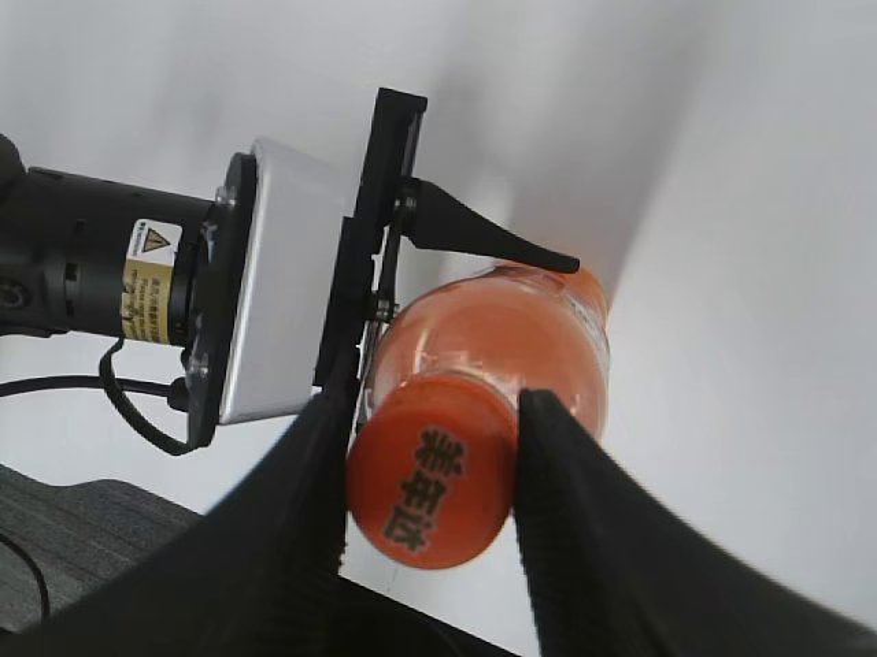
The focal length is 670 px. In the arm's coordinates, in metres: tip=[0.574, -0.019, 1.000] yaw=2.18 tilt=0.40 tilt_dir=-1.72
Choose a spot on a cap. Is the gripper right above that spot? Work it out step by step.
Cap: pixel (432, 472)
Where the gripper would land: (435, 444)
Gap right in the picture ≈ 0.003 m
Gap up in the picture ≈ -0.001 m
Picture right, in the arm's axes = (cos(yaw), sin(yaw)) = (cos(2.18), sin(2.18)) = (-0.572, 0.820)
Picture up, in the arm's axes = (-sin(yaw), cos(yaw)) = (-0.820, -0.572)
Move = gap right * picture right + gap up * picture up = 0.003 * (-0.572, 0.820) + (-0.001) * (-0.820, -0.572) = (-0.001, 0.003) m
Target = tip + move = (0.574, -0.019) + (-0.001, 0.003) = (0.573, -0.016) m
Distance to move = sqrt((-0.001)^2 + 0.003^2) = 0.003 m
Lined up (within 0.02 m)? 0.003 < 0.02, so yes
